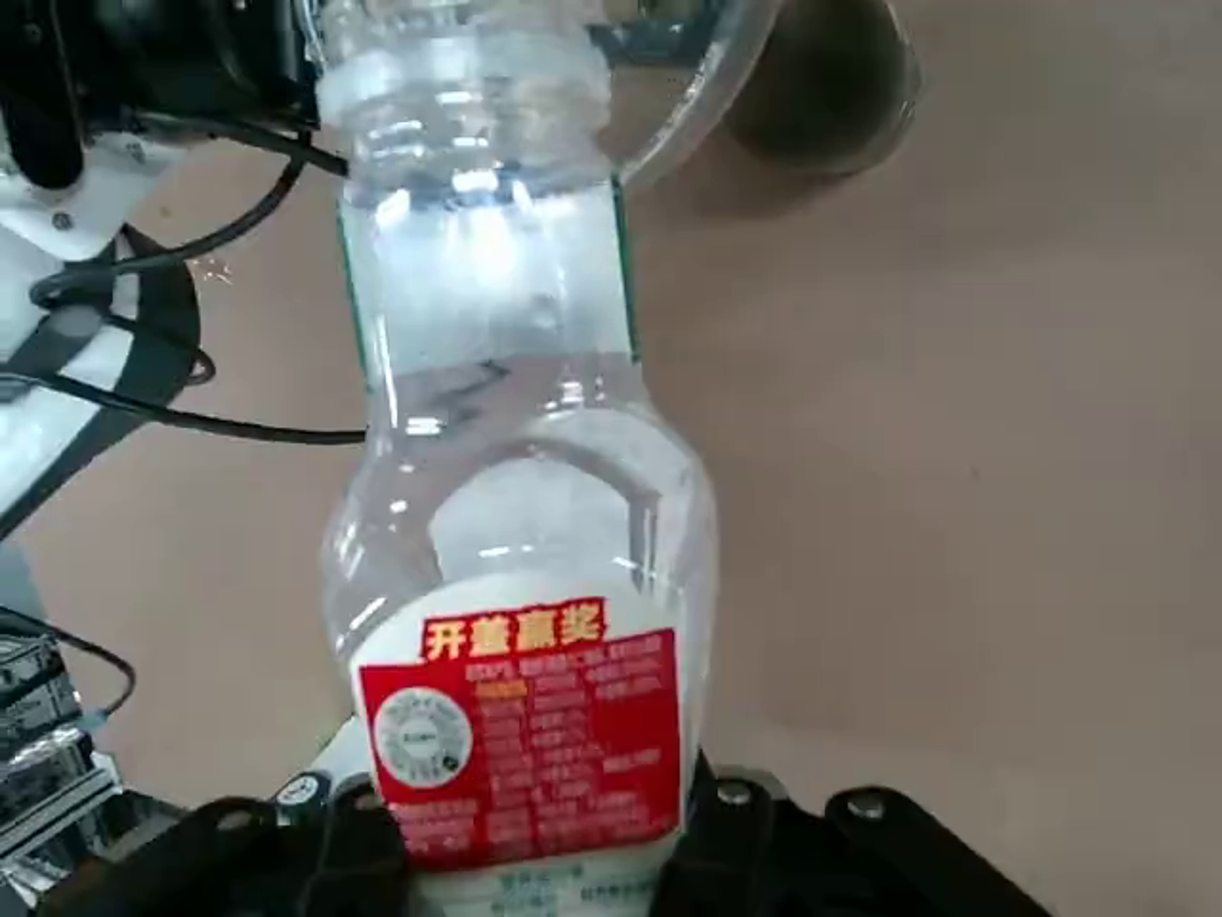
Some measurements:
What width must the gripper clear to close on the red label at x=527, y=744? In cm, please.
Around 3.9 centimetres

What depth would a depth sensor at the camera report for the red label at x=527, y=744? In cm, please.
Around 9.3 centimetres

